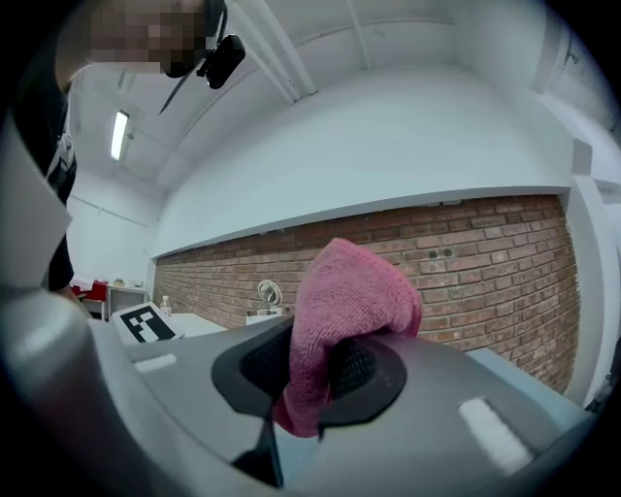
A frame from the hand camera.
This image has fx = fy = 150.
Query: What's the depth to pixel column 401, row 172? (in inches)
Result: 21.4
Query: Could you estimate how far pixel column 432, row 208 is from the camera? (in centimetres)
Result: 56.7
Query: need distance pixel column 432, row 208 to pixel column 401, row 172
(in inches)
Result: 9.0
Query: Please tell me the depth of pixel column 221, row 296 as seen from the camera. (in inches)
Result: 39.4
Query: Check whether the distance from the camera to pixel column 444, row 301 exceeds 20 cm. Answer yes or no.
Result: yes
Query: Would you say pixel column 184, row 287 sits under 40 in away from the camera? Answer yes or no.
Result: no
